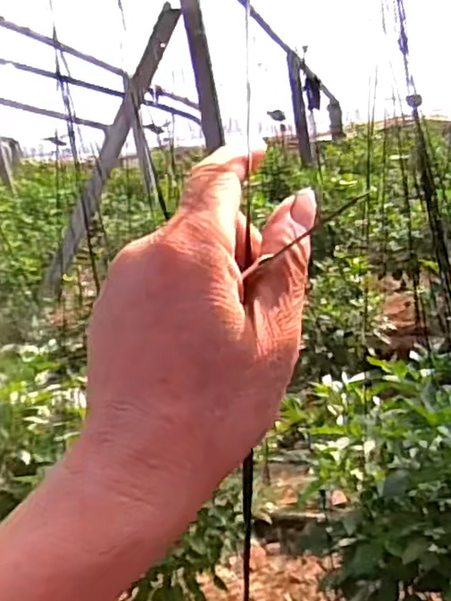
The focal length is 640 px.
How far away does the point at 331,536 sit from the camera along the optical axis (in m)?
1.474

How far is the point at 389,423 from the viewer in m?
1.366

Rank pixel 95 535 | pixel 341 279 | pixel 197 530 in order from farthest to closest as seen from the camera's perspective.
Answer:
pixel 341 279, pixel 197 530, pixel 95 535

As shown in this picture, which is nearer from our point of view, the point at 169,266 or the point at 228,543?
the point at 169,266

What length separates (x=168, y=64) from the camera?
2738 millimetres

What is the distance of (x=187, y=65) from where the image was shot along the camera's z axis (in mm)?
2731

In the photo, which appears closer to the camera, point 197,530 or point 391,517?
point 391,517

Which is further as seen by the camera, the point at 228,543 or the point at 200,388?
the point at 228,543

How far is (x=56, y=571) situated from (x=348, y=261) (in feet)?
8.417

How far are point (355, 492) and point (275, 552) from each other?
2.749ft

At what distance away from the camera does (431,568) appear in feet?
4.355

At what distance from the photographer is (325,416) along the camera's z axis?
5.284 feet

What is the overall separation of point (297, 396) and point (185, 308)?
57.27 inches

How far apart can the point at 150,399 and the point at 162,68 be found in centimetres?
275.2

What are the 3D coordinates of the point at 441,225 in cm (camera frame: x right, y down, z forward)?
(93.8, -32.6, 271.7)

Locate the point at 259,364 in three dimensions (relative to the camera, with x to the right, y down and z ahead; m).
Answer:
(0.013, 0.023, 0.234)

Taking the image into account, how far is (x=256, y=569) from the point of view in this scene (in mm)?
2091

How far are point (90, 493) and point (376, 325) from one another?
232.1cm

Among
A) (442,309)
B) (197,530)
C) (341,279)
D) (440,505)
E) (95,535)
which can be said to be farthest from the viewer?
(341,279)

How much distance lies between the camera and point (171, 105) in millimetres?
2815

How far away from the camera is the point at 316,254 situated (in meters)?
2.928

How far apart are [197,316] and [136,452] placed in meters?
0.049

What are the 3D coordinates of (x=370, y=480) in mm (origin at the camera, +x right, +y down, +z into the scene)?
(299, 371, 1317)
